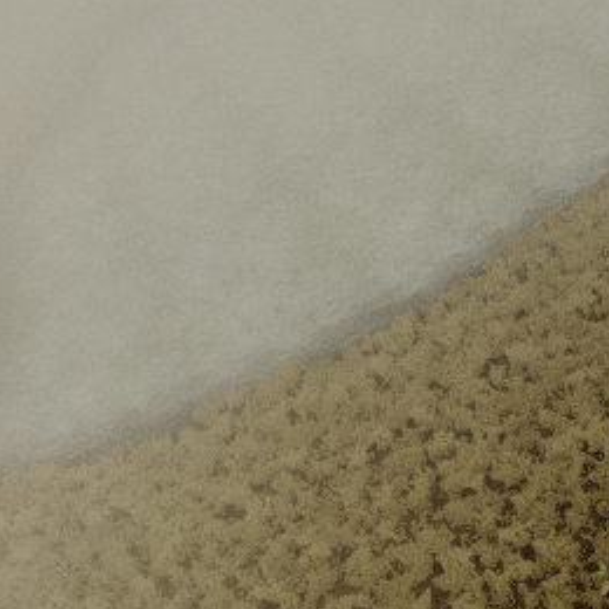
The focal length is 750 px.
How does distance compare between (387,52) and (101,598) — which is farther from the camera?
(387,52)

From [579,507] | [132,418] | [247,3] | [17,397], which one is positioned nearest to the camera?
[579,507]

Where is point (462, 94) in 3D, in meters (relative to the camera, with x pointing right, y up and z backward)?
(5.44, 7.01, -25.43)

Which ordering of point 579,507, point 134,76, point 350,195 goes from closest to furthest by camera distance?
point 579,507
point 350,195
point 134,76

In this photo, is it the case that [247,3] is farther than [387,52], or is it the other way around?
[247,3]

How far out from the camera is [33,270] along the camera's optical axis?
27.1 metres

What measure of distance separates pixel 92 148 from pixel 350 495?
983 inches

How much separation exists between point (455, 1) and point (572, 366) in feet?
74.9

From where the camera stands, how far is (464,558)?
11.8 metres

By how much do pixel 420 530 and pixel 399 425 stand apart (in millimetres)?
2401

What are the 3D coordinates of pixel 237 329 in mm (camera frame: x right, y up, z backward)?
(-1678, -710, -20106)

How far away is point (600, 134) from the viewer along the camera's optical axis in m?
20.3

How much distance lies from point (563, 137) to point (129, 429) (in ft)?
46.6

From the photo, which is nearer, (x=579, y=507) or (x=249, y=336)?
(x=579, y=507)

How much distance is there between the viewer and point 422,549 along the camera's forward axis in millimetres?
12236

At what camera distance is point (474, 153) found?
2233 cm

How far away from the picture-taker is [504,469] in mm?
12657

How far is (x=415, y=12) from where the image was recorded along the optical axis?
1295 inches

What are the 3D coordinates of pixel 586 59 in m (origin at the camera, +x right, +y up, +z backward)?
(9.20, 7.84, -24.02)

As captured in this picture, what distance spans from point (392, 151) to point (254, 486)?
42.7ft

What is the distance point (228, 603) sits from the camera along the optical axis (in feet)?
43.6
